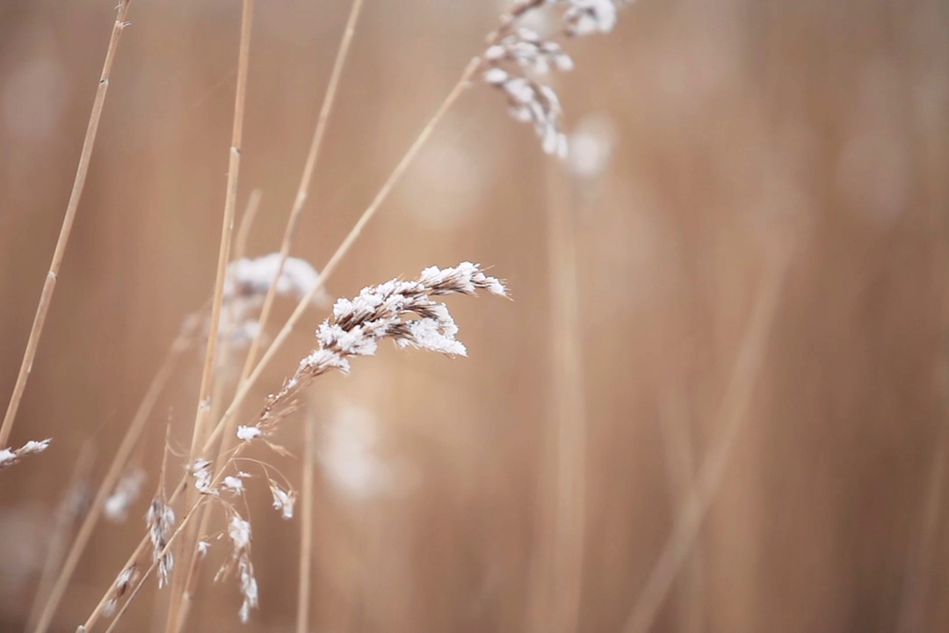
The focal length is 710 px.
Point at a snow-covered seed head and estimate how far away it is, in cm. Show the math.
Pixel: (395, 317)
Opposite edges: (283, 389), (497, 280)
Apparent span = sqrt((497 - 283)**2 + (389 - 280)**2) = 240 px
True span ~ 13.0 cm
Distance = focal length * true span / apparent span = 710 * 13.0 / 240 = 38.5 cm
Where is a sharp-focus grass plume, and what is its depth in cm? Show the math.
Pixel: (336, 352)
Opposite edges: (161, 562), (458, 265)
Apparent span = sqrt((458 - 161)**2 + (562 - 265)**2) = 420 px
True span ~ 22.8 cm
Distance = focal length * true span / apparent span = 710 * 22.8 / 420 = 38.5 cm
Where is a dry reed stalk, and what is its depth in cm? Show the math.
Pixel: (322, 280)
Opposite edges: (83, 626), (506, 14)
Apparent span = sqrt((506 - 83)**2 + (626 - 14)**2) = 744 px
True span ~ 47.6 cm
Distance = focal length * true span / apparent span = 710 * 47.6 / 744 = 45.4 cm
